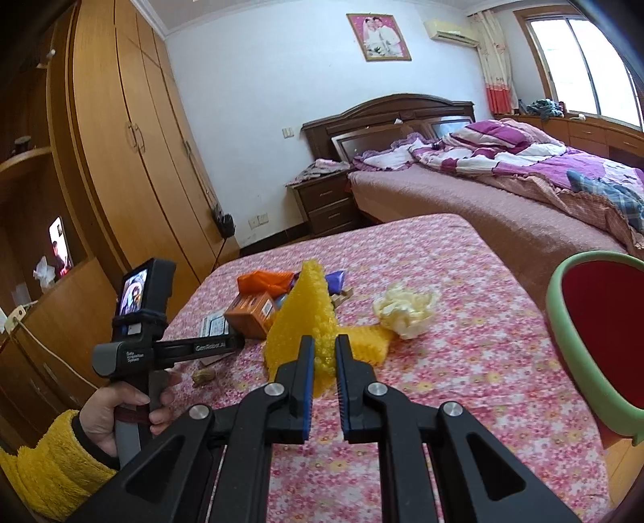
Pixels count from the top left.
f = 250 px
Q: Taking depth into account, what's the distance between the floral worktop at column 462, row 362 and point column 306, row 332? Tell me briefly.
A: Best guess: 0.142 metres.
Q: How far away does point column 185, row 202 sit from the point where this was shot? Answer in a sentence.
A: The depth is 1.132 metres.
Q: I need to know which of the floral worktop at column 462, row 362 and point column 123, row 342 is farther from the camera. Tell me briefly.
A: The floral worktop at column 462, row 362, by depth.
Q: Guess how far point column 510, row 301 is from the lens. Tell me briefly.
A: 0.207 metres.
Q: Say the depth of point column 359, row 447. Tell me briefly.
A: About 0.152 metres from the camera.
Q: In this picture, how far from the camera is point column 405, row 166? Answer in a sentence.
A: I'd estimate 1.625 metres.
